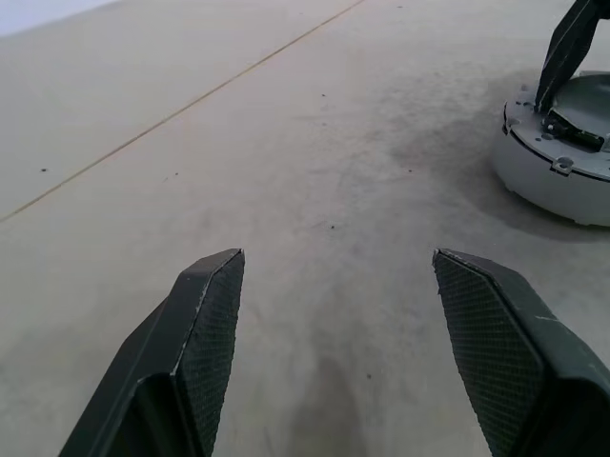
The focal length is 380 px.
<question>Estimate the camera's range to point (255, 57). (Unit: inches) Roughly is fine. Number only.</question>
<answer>14</answer>
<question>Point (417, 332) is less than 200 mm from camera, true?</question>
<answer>Yes</answer>
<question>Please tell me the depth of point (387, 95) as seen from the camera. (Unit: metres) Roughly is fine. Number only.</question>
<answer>0.27</answer>
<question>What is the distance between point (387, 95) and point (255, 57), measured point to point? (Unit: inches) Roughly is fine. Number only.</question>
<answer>6</answer>
